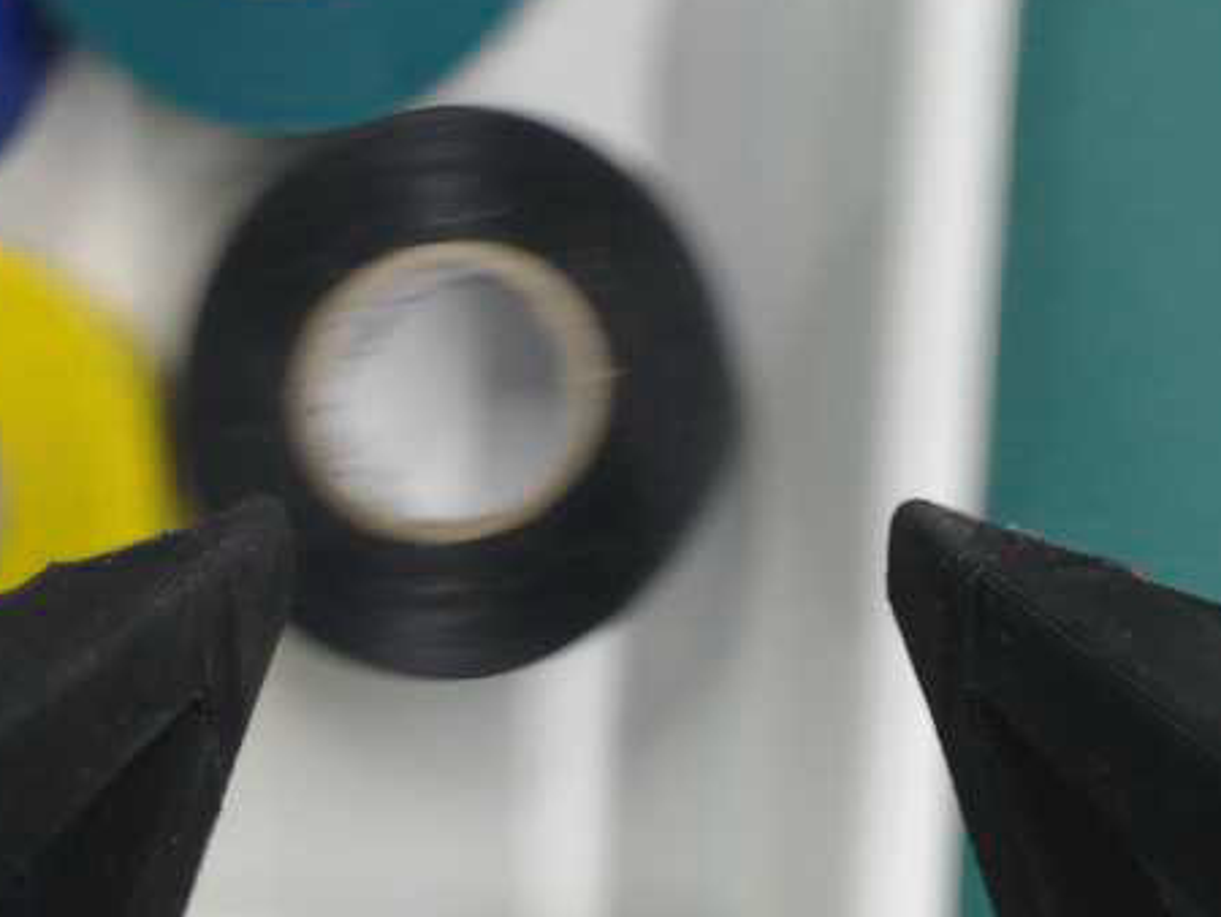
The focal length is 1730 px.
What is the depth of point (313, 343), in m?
0.208
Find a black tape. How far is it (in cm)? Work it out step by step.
Location: (655, 389)
Opposite edges: (260, 196), (649, 586)
Apparent size = sqrt((649 - 260)^2 + (586 - 196)^2) = 551 px
True size: about 6.6 cm
Distance = focal length * true size / apparent size = 1730 * 6.6 / 551 = 20.7 cm
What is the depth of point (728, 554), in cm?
22.1
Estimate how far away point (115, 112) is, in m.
0.232
